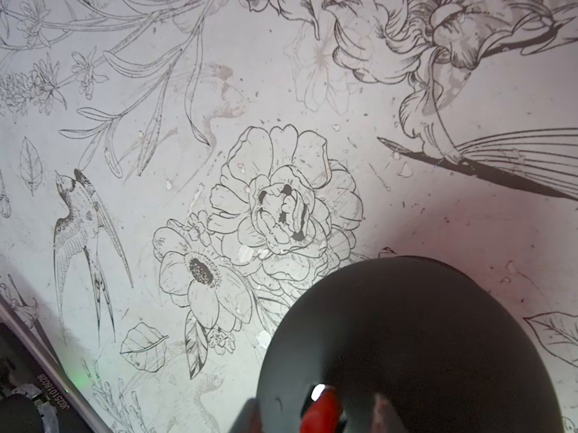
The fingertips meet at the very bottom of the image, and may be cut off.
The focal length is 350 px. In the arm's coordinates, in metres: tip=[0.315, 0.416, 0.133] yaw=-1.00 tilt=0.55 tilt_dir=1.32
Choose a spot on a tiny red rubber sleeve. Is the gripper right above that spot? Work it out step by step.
Tiny red rubber sleeve: pixel (320, 423)
Where the gripper would land: (316, 419)
Offset right in the image ≈ 0.002 m
Offset up in the image ≈ 0.001 m
Image right, in the arm's axes = (cos(yaw), sin(yaw)) = (cos(-1.00), sin(-1.00)) = (0.540, -0.841)
Image up, in the arm's axes = (-sin(yaw), cos(yaw)) = (0.841, 0.540)
Move = offset right × image right + offset up × image up = 0.002 × (0.540, -0.841) + 0.001 × (0.841, 0.540) = (0.002, -0.001) m
Target = tip + move = (0.315, 0.416) + (0.002, -0.001) = (0.317, 0.415) m
Distance to move = √(0.002² + (-0.001)²) = 0.002 m
Lined up (within 0.02 m)? 0.002 < 0.02, so yes
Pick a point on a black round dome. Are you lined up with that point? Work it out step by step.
Black round dome: pixel (445, 335)
Where the gripper would land: (316, 419)
Offset right in the image ≈ 0.031 m
Offset up in the image ≈ 0.016 m
Image right, in the arm's axes = (cos(yaw), sin(yaw)) = (cos(-1.00), sin(-1.00)) = (0.540, -0.841)
Image up, in the arm's axes = (-sin(yaw), cos(yaw)) = (0.841, 0.540)
Move = offset right × image right + offset up × image up = 0.031 × (0.540, -0.841) + 0.016 × (0.841, 0.540) = (0.030, -0.017) m
Target = tip + move = (0.315, 0.416) + (0.030, -0.017) = (0.345, 0.399) m
Distance to move = √(0.030² + (-0.017)²) = 0.034 m
Lined up (within 0.02 m)? 0.034 ≥ 0.02, so no
